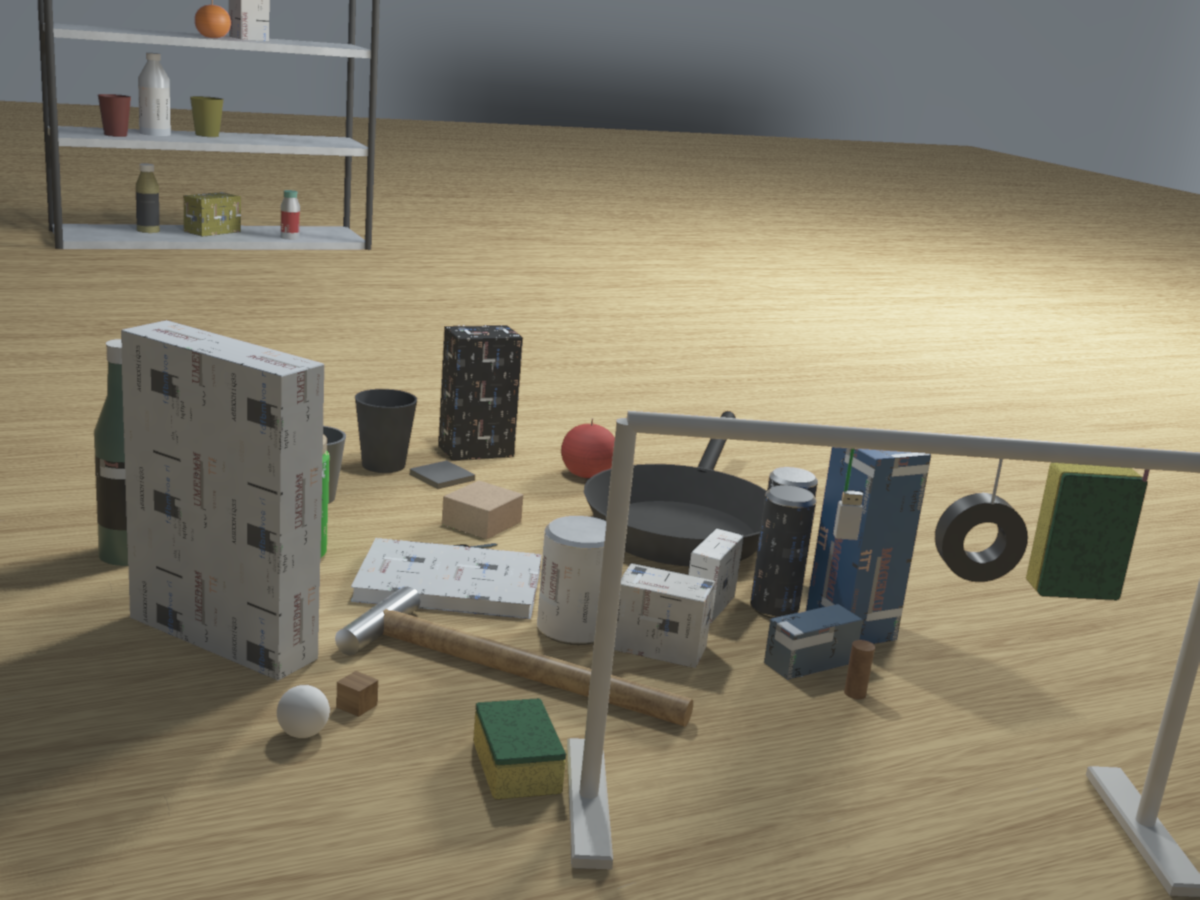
how about the block @ [357, 693], is it farther than 2 feet from the camera
Reply YES or NO. -> YES
Quick one: the box @ [663, 615] or the sponge @ [1085, 531], which is farther out from the camera? -> The box
i need the depth for the can @ [571, 579]
In feet, please. Round it. -> About 4 feet
distance from camera to the surface at [247, 352]? In feet, please. Round it. -> About 4 feet
Which one is deeper in the image, the surface at [992, 781] or the surface at [610, 191]? -> The surface at [610, 191]
What's the distance between the box @ [663, 615] and the block @ [357, 693]? In feet, please. Round it. -> About 1 foot
